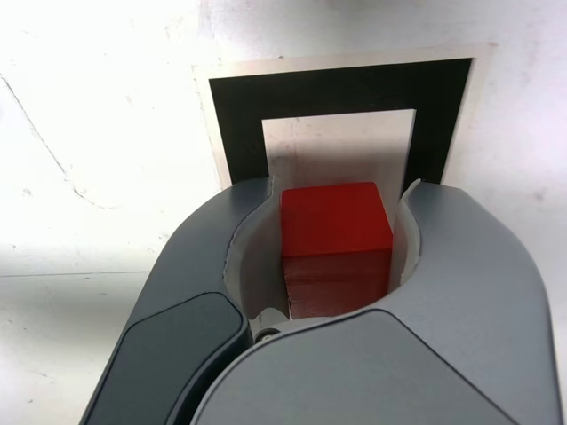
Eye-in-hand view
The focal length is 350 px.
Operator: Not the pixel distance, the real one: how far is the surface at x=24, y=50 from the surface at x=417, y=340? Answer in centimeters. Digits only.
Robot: 15.7
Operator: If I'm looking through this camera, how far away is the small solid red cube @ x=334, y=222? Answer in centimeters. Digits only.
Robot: 12.9
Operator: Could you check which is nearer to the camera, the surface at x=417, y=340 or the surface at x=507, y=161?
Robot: surface at x=417, y=340
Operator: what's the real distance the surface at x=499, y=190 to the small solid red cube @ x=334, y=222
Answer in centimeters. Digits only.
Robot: 9.1
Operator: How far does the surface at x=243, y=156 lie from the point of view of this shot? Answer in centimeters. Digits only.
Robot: 15.3
